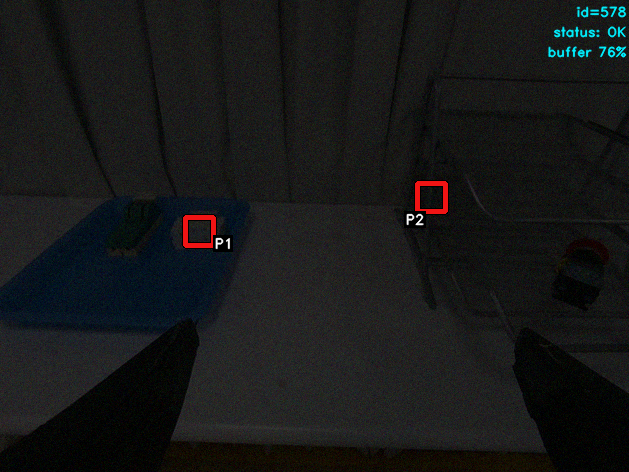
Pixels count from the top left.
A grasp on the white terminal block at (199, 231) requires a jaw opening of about 8.5 cm.
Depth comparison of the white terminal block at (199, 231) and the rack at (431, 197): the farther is the white terminal block.
